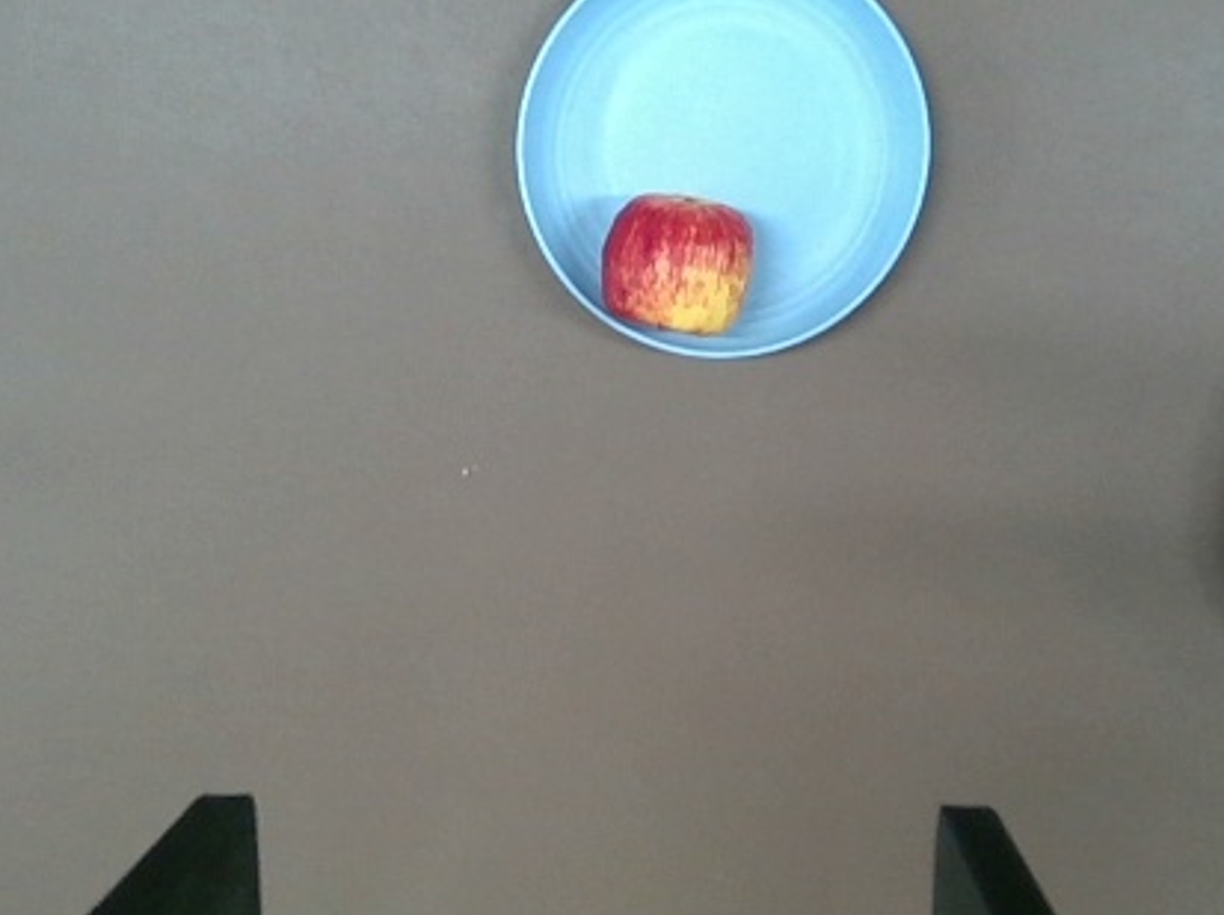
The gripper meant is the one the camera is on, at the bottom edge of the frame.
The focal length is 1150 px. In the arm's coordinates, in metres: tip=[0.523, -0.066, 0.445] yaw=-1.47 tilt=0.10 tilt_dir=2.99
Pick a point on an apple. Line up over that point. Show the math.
Apple: at (677, 256)
Where the gripper would land: (671, 402)
Gap right in the image ≈ 0.006 m
Gap up in the image ≈ 0.079 m
Image right, in the arm's axes = (cos(yaw), sin(yaw)) = (cos(-1.47), sin(-1.47)) = (0.101, -0.995)
Image up, in the arm's axes = (-sin(yaw), cos(yaw)) = (0.995, 0.101)
Move = gap right × image right + gap up × image up = 0.006 × (0.101, -0.995) + 0.079 × (0.995, 0.101) = (0.079, 0.002) m
Goal = tip + move = (0.523, -0.066) + (0.079, 0.002) = (0.602, -0.064) m
Length of the move = √(0.079² + 0.002²) = 0.079 m
Lined up already (within 0.02 m)? 0.079 ≥ 0.02, so no
